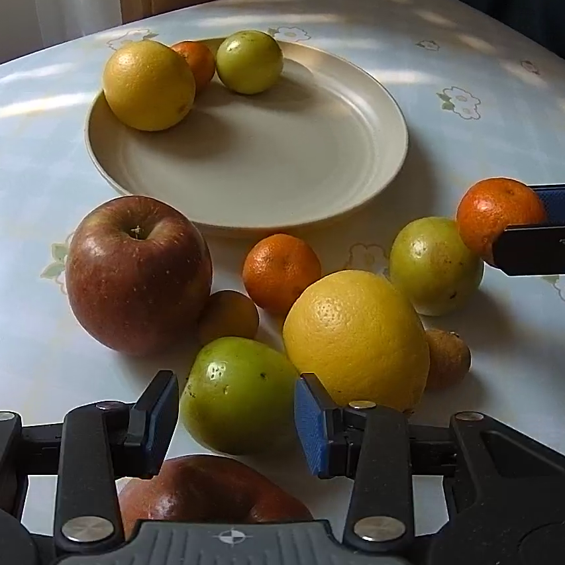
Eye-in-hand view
I need the large yellow citrus at the small brown fruit at column 446, row 358. Do I move it left or right in the picture?
right
To place the red apple at the horizontal centre of the image, should we move it left or right?
right
Hey, how would you shift the large yellow citrus at column 356, row 338 so it ends up where the small mandarin at column 198, row 60 is? Use the camera's left/right, up/down and forward/back. In mm, please.
69 left, 168 up, 146 forward
In the displayed image, does the red apple lie down or up relative to the cream plate at column 296, row 163?
down
In camera terms, the target is the green fruit at column 250, row 61: what left/right, up/down and forward/back move should the cream plate at column 296, row 163 make to get there? In mm, please.
27 left, 76 up, 20 forward
is the small brown fruit at column 446, row 358 down or up from the green fruit at column 250, row 61 in the frame
down
Does the red apple come in wider than 100 millimetres? Write 1 for yes and 0 for no.
0
Seen from the camera, does the green fruit at column 250, row 61 have to move closer or farther to get over to the small brown fruit at column 446, row 358?
closer
